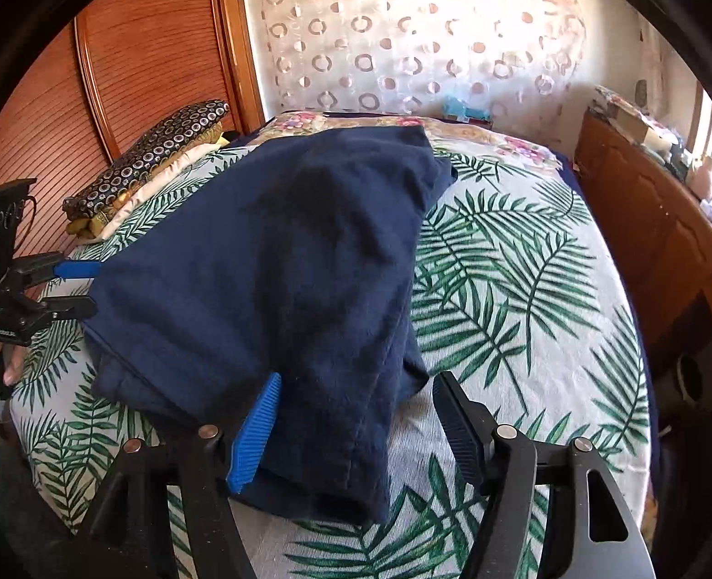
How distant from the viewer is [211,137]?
1.273ft

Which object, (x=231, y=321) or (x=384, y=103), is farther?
(x=384, y=103)

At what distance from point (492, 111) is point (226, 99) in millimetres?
1594

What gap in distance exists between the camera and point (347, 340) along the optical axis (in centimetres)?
12.3

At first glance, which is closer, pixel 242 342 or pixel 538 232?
pixel 242 342

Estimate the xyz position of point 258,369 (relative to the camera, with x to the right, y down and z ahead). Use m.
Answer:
(-0.047, 0.037, 0.125)

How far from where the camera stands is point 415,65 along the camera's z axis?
4.594 ft

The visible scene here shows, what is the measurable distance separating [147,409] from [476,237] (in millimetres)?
238

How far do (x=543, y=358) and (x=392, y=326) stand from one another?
0.297 ft

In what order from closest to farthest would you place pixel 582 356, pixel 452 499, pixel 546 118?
pixel 452 499
pixel 582 356
pixel 546 118

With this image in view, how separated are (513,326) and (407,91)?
1987 mm

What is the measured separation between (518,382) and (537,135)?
2.060 meters

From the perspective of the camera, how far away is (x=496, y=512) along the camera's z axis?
0.143 ft

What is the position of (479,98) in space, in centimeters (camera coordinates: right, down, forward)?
(81.0, -127.0, 142.6)

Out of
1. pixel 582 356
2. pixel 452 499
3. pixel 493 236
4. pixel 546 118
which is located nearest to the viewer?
pixel 452 499

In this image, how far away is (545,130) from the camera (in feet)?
4.483

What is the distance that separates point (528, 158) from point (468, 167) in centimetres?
98.4

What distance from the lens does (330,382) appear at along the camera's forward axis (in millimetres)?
111

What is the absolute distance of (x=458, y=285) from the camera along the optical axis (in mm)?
166

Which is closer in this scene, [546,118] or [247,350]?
[247,350]

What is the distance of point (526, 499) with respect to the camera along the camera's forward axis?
0.144 feet

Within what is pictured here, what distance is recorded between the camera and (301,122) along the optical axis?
1.187m

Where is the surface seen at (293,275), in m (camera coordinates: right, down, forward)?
(-0.034, -0.008, 0.153)
